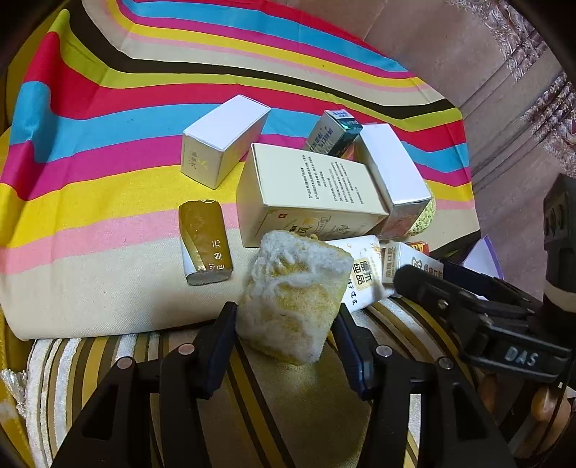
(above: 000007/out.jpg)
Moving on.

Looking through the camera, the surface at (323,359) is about 11 cm away.
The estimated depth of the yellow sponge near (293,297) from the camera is 9 cm.
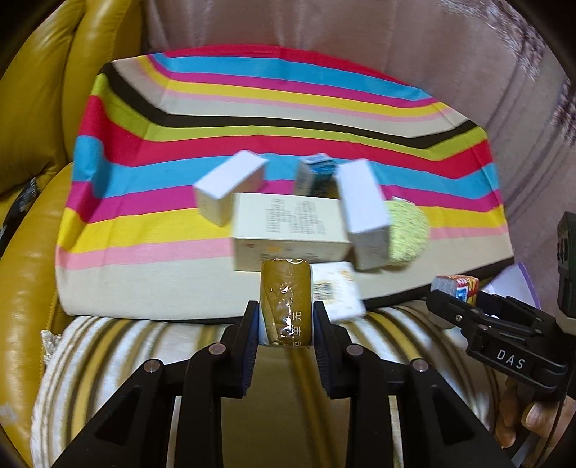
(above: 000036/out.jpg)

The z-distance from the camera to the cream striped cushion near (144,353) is 12 cm.
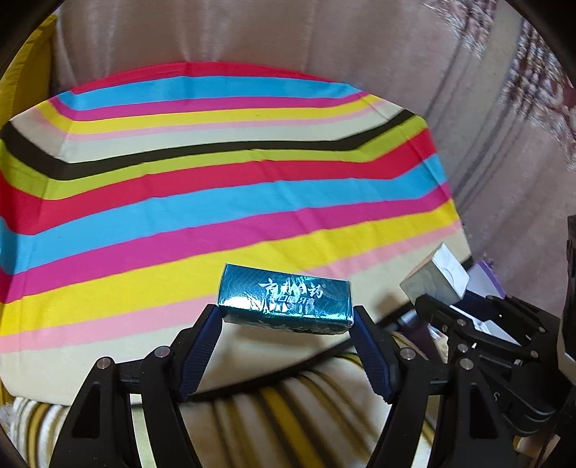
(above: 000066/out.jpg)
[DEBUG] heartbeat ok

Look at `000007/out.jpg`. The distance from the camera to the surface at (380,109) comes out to 44 cm.
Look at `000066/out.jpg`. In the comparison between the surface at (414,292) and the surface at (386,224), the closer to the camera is the surface at (414,292).
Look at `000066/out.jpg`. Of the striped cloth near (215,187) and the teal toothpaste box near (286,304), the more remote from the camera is the striped cloth.
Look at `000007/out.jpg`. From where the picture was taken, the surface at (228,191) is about 17 cm away.
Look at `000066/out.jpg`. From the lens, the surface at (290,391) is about 15 cm away.
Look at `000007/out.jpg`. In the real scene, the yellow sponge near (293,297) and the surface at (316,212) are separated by 5 cm, point to point.
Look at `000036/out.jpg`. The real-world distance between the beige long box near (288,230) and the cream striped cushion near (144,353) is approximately 14 cm.
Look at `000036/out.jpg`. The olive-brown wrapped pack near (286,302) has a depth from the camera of 11 cm.
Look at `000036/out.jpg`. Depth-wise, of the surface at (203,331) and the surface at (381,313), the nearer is the surface at (203,331).
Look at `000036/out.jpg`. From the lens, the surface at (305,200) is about 19 cm away.
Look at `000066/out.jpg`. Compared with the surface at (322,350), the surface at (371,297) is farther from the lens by 5 cm.
